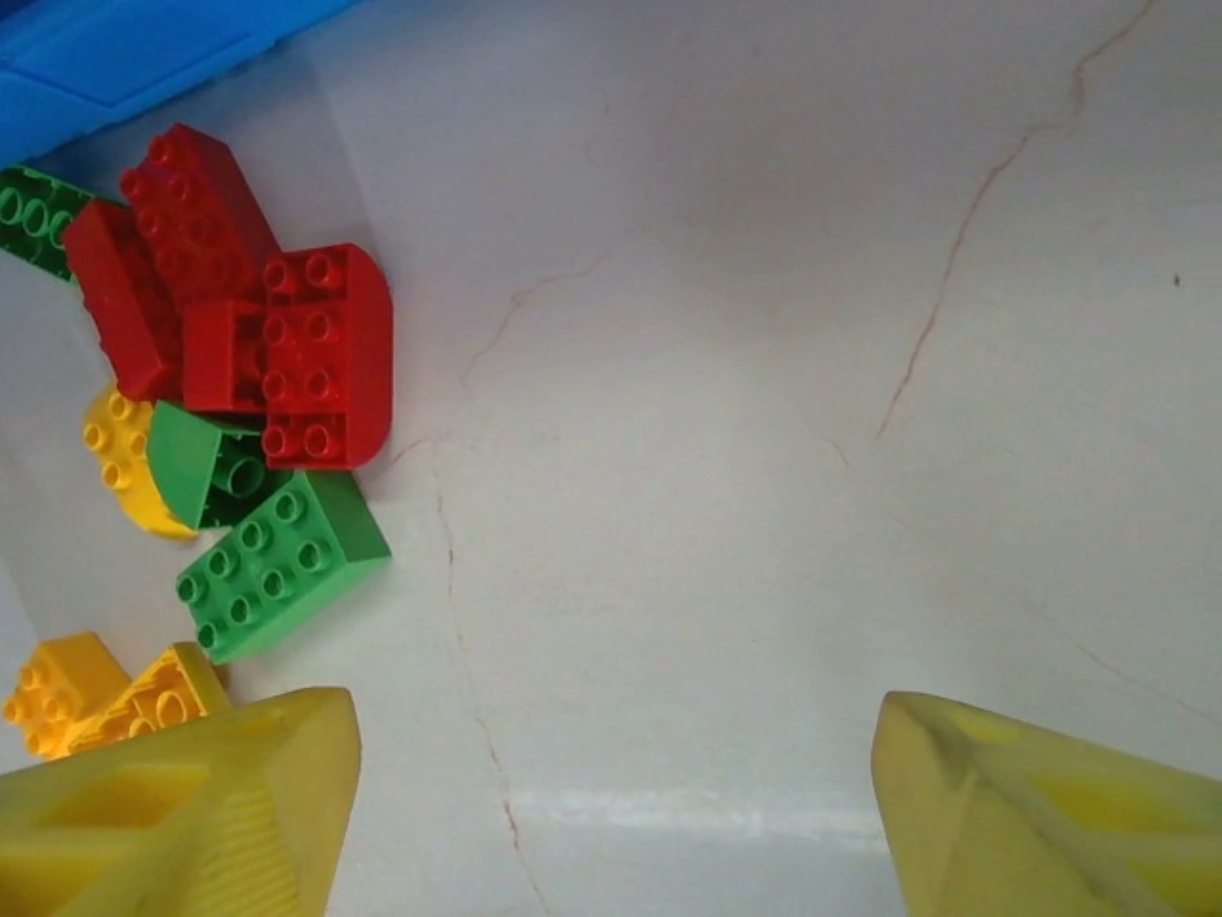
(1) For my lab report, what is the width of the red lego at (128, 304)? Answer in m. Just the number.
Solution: 0.024
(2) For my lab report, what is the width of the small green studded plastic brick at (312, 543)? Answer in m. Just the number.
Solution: 0.034
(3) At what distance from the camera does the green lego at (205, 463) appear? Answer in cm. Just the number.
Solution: 21.3
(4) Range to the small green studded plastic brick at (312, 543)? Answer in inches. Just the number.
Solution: 8.2
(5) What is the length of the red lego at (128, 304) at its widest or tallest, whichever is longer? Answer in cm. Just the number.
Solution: 6.7
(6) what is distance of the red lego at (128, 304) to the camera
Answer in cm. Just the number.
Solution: 22.6
